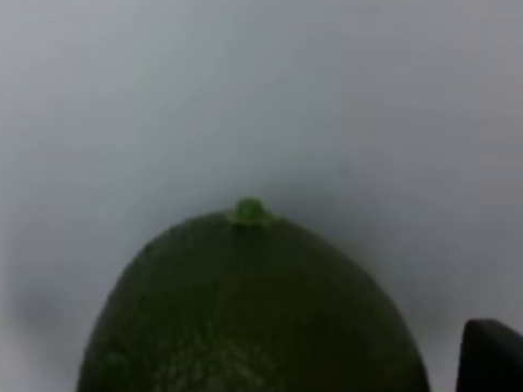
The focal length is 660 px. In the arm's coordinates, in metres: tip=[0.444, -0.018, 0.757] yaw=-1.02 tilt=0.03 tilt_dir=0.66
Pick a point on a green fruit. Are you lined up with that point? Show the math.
Green fruit: pixel (251, 344)
Where the gripper would land: (212, 279)
Gap right in the picture ≈ 0.003 m
Gap up in the picture ≈ 0.020 m (measured parallel to the ground, though from here the point appears below the landing spot)
Picture right, in the arm's axes = (cos(yaw), sin(yaw)) = (cos(-1.02), sin(-1.02)) = (0.523, -0.852)
Picture up, in the arm's axes = (-sin(yaw), cos(yaw)) = (0.852, 0.523)
Move = gap right × picture right + gap up × picture up = 0.003 × (0.523, -0.852) + 0.020 × (0.852, 0.523) = (0.019, 0.008) m
Target = tip + move = (0.444, -0.018) + (0.019, 0.008) = (0.463, -0.010) m
Distance to move = √(0.019² + 0.008²) = 0.021 m
Lined up (within 0.02 m)? 0.021 ≥ 0.02, so no
